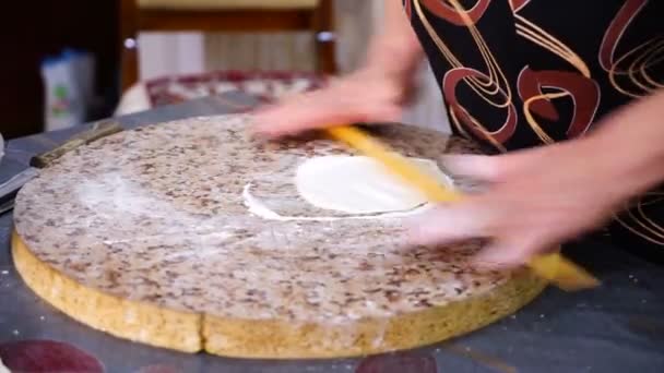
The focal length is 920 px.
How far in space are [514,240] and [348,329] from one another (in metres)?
0.13

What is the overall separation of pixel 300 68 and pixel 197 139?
1590mm

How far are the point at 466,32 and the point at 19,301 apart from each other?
44 cm

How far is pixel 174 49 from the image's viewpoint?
2.54 meters

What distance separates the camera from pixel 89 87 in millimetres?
2488

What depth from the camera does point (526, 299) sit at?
2.24 ft

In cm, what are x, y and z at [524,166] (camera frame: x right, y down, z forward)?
(13, -1, 64)

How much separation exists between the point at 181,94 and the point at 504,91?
1.12 m

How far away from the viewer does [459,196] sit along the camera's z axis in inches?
29.3

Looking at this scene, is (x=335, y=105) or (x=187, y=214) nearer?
(x=187, y=214)

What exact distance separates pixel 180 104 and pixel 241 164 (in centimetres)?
36

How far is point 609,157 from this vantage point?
62 centimetres

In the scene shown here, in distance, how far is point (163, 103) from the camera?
175 cm

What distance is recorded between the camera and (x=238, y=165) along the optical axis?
0.83 metres

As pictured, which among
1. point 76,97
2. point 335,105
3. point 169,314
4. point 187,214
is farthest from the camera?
point 76,97

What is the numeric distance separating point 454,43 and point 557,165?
24cm

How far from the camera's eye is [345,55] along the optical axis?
2.59 m

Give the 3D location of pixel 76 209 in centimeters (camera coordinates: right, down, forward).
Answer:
(-20, 2, 73)

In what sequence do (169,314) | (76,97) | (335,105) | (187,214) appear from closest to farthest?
(169,314) < (187,214) < (335,105) < (76,97)

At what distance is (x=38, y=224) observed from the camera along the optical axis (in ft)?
2.33

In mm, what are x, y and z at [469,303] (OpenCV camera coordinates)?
(95, 81, 636)

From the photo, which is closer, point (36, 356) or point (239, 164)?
point (36, 356)

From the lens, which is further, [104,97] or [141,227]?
[104,97]
